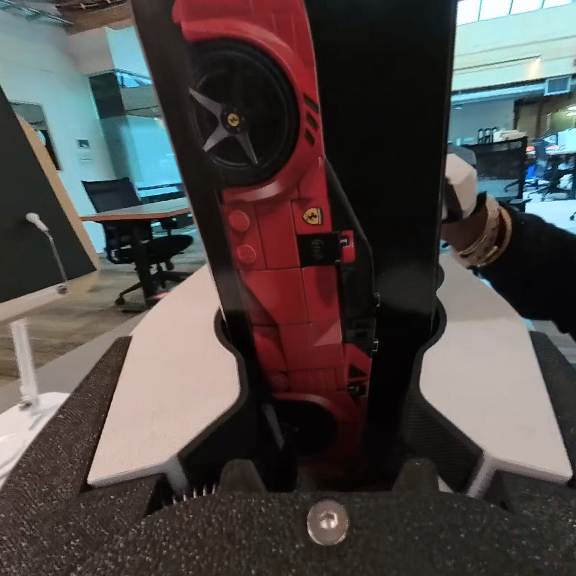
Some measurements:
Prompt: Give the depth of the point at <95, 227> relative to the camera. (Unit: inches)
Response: Estimated at 205.1 in.

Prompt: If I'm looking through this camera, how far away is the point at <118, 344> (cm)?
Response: That's 9.3 cm.

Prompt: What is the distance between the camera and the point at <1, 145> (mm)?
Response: Estimated at 422 mm.

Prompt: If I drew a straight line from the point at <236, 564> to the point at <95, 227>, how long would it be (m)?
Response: Approximately 5.838 m.

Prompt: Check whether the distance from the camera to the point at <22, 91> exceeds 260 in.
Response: no

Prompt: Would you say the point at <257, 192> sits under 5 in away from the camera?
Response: yes

